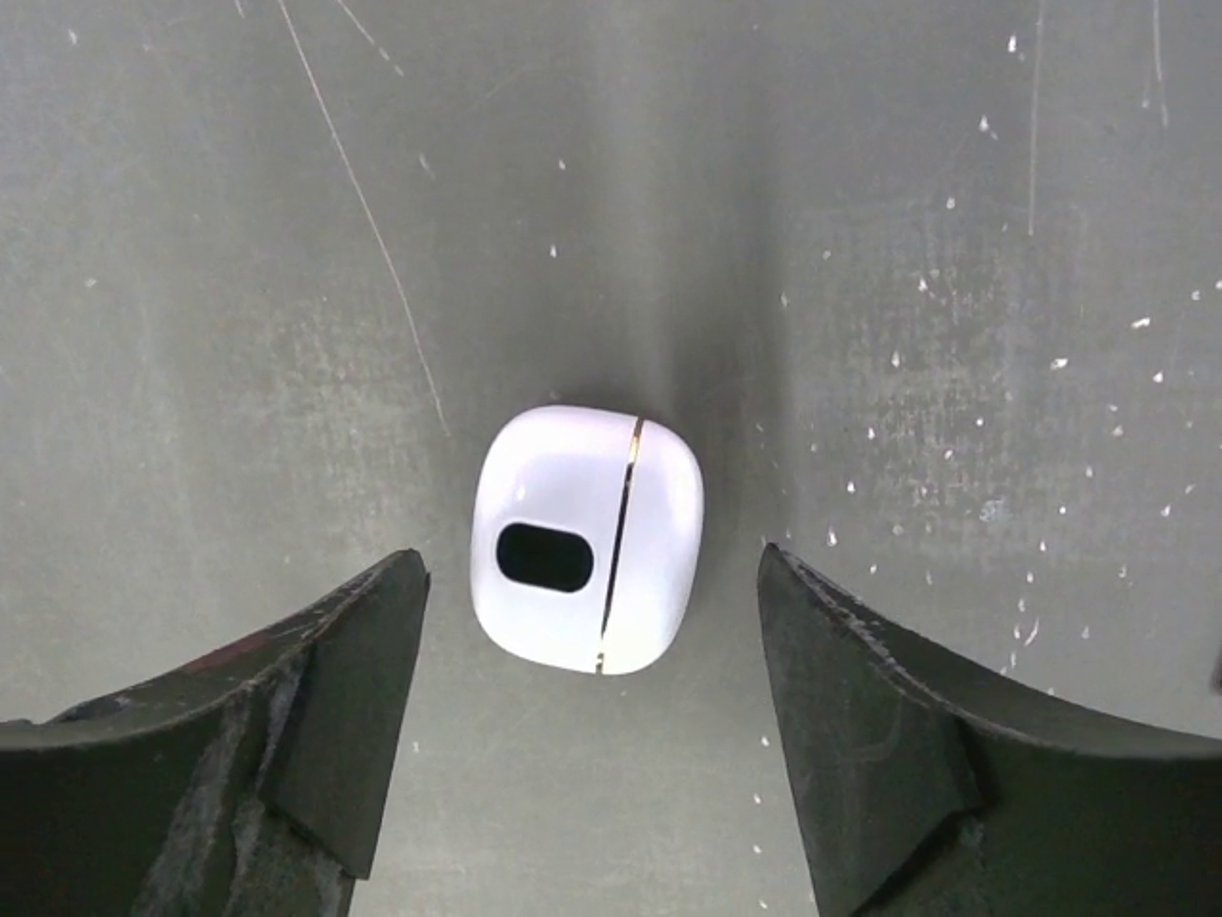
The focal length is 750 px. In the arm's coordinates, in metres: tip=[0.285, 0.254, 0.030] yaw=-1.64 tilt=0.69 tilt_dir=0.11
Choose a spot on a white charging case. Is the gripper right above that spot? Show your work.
White charging case: pixel (592, 495)
Spot straight below the gripper: (592, 566)
Offset right in the picture ~ 0.002 m
Offset up in the picture ~ 0.016 m
Picture right, in the arm's axes = (cos(yaw), sin(yaw)) = (cos(-1.64), sin(-1.64)) = (-0.069, -0.998)
Picture up, in the arm's axes = (-sin(yaw), cos(yaw)) = (0.998, -0.069)
Move = offset right * picture right + offset up * picture up = 0.002 * (-0.069, -0.998) + 0.016 * (0.998, -0.069) = (0.016, -0.003) m
New position = tip + move = (0.285, 0.254) + (0.016, -0.003) = (0.301, 0.251) m
Length of the move = sqrt(0.016**2 + (-0.003)**2) = 0.016 m
Lined up (within 0.02 m)? 0.016 < 0.02, so yes
